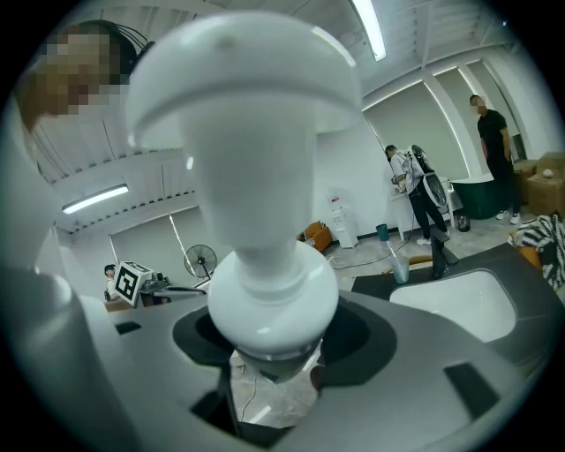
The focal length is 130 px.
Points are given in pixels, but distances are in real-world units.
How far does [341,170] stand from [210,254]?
358.0 centimetres

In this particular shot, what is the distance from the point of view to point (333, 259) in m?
2.515

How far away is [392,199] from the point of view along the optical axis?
178.7cm

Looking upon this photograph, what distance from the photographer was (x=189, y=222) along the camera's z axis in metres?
3.370

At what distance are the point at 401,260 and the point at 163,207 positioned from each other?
4.337 m

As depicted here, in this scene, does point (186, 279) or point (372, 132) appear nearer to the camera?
point (372, 132)

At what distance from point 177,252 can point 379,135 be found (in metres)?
5.391

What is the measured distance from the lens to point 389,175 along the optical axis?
2.030 metres

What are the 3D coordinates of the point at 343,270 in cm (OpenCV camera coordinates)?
(100.7, 75.0, 197.5)

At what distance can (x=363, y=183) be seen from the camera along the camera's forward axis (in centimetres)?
240.4

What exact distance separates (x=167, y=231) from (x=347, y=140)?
487.2cm

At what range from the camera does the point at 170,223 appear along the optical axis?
3.030 meters

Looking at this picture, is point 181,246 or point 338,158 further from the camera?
point 181,246

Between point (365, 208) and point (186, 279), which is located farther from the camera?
point (186, 279)

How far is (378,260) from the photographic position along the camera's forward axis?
1733 millimetres

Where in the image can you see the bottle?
[264,264]

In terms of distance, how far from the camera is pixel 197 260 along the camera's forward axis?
2808 mm

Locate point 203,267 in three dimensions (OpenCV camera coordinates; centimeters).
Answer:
(-185.0, 101.7, 282.2)
